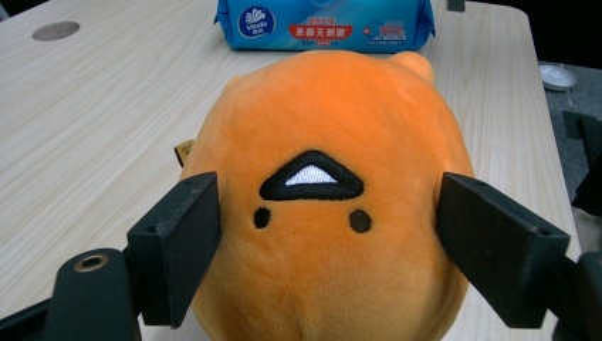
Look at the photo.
- what depth is the orange plush toy at (323, 206) at
Reply in plain English.
- From the lens, the orange plush toy at (323, 206) is about 8.6 cm away.
- Which object has the greater depth, the point at (90, 185) or the point at (447, 303)? Reply in plain English.
- Of the point at (90, 185) and the point at (447, 303), the camera is farther from the point at (90, 185).
- Range to the point at (334, 60)? Reply in plain English.
- The estimated depth of the point at (334, 60) from the camera is 9.7 cm.
